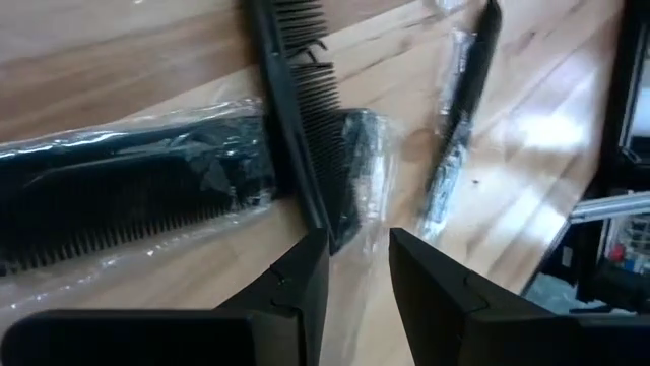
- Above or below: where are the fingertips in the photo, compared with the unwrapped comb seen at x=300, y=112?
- below
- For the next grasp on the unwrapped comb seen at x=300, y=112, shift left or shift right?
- left
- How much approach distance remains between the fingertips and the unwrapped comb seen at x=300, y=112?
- 1.9 cm
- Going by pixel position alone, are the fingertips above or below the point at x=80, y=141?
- below
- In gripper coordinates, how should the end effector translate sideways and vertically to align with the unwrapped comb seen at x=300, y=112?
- 2.0 cm left / 4.0 cm up
